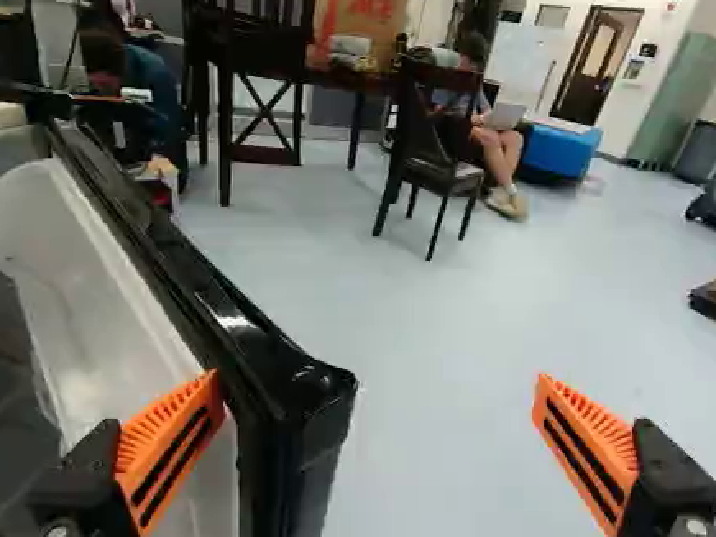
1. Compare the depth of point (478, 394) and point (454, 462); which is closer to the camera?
point (454, 462)
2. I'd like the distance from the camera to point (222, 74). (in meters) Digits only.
1.9
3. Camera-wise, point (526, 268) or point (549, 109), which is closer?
point (526, 268)
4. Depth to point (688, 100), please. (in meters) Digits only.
5.6
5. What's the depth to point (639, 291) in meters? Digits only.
2.2
